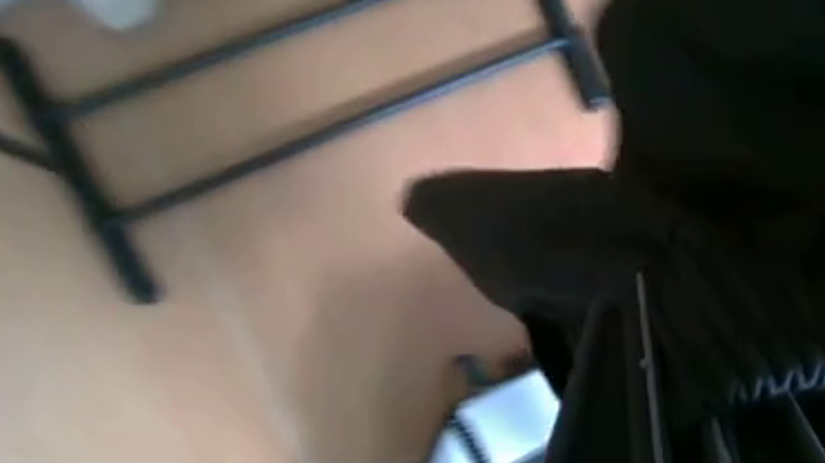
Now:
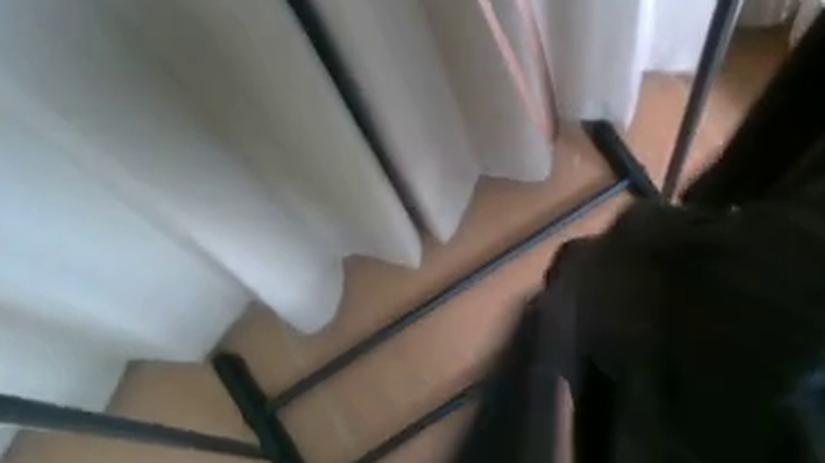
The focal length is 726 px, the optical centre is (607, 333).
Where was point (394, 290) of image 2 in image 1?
[233, 5]
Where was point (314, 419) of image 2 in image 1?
[115, 138]
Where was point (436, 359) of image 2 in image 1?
[273, 98]
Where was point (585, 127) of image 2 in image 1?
out of view
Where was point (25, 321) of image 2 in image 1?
out of view
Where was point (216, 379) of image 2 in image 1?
out of view
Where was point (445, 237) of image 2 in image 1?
out of view
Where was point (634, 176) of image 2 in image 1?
out of view
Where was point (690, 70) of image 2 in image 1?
out of view
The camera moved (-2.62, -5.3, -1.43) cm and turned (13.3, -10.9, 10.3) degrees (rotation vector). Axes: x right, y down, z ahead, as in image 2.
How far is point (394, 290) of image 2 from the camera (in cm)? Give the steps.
In image 1: (233, 5)
Lens distortion: small
Without the rotation = (233, 5) rotated by (-13.3, 10.9, -10.3) degrees = (380, 257)
Parallax in y = 257 − 290 = -33 px
Pixels from centre = 257 − 333 = -76 px
Depth = (focal length × move down − pixels from centre × move ahead) / parallax = (726 × (-5.3) − (-76) × (-1.43)) / (-33) = (-3847.8 − 108.68) / (-33) = -3956.48 / (-33) = 119.9 cm
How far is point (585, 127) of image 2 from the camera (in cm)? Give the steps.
In image 1: out of view, so can't triangulate
Depth ≈ 128.3 cm
